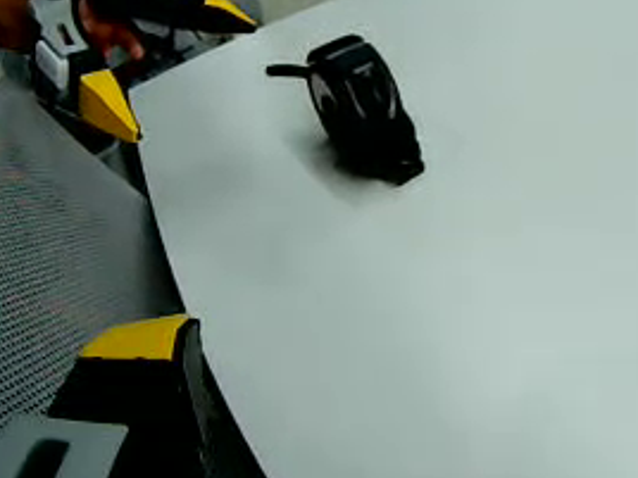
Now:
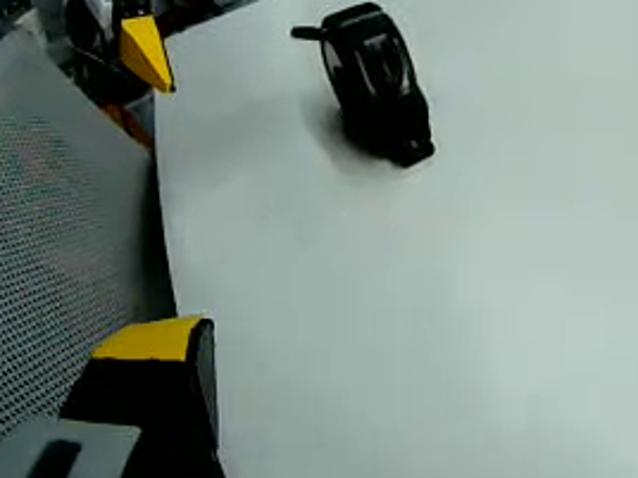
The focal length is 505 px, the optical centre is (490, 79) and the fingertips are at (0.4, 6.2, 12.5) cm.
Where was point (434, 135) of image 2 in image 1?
[423, 153]
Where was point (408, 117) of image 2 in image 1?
[397, 138]
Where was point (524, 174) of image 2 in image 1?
[512, 182]
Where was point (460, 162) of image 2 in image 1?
[450, 177]
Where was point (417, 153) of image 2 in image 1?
[409, 171]
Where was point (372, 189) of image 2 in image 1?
[368, 209]
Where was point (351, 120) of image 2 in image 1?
[341, 145]
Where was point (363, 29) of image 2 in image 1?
[349, 59]
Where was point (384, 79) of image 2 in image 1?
[374, 104]
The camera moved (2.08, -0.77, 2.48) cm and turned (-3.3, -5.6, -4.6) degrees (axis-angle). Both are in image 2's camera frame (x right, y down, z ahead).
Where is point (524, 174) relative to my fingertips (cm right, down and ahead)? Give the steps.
Match in image 1: (512, 182)
Lens distortion: small
With the camera's turn undone = (512, 182) rotated by (3.3, 5.6, 4.6) degrees = (554, 156)
Shift in x = 554 − 524 = 30 px
Pixels from centre = 554 − 490 = 64 px
Depth = (focal length × move right − pixels from centre × move ahead) ÷ shift = (505 × 2.08 − 64 × 2.48) ÷ 30 = (1050.4 − 158.72) ÷ 30 = 891.68 ÷ 30 = 29.7 cm
Right of the camera = (x − centre x) × depth ÷ focal length = (524 − 490) × 29.7 ÷ 505 = 2.0 cm
Down from the camera = (y − centre y) × depth ÷ focal length = (174 − 79) × 29.7 ÷ 505 = 5.6 cm
From the fingertips = (right, down, depth) − fingertips = (2.0, 5.6, 29.7) − (0.4, 6.2, 12.5) = (1.6, -0.6, 17.2) cm
Would the fingertips close on that exact spot? no
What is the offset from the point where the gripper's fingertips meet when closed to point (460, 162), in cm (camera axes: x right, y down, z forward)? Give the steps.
Match in image 1: (450, 177)
Lens distortion: small
With the camera's turn undone = (450, 177) rotated by (3.3, 5.6, 4.6) degrees = (493, 145)
Shift in x = 493 − 460 = 33 px
Pixels from centre = 493 − 490 = 3 px
Depth = (focal length × move right − pixels from centre × move ahead) ÷ shift = (505 × 2.08 − 3 × 2.48) ÷ 33 = (1050.4 − 7.44) ÷ 33 = 1042.96 ÷ 33 = 31.6 cm
Right of the camera = (x − centre x) × depth ÷ focal length = (460 − 490) × 31.6 ÷ 505 = -1.9 cm
Down from the camera = (y − centre y) × depth ÷ focal length = (162 − 79) × 31.6 ÷ 505 = 5.2 cm
From the fingertips = (right, down, depth) − fingertips = (-1.9, 5.2, 31.6) − (0.4, 6.2, 12.5) = (-2.3, -1.0, 19.1) cm
Would the fingertips close on that exact spot? no
